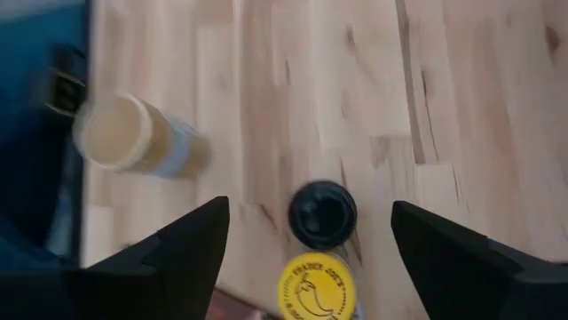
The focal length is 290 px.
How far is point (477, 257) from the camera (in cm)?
6.6
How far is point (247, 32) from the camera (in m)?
0.327
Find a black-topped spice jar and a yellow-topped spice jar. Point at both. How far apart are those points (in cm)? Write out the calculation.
Black-topped spice jar: pixel (323, 213), depth ≈ 18.2 cm
Yellow-topped spice jar: pixel (317, 284), depth ≈ 17.4 cm
Gap in the image plane ≈ 4.1 cm
Depth gap = 18.2 − 17.4 = 0.8 cm
Total distance = √(gap in the image plane² + depth gap²) = √(4.1² + 0.8²) = 4.2 cm
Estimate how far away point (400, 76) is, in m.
0.291
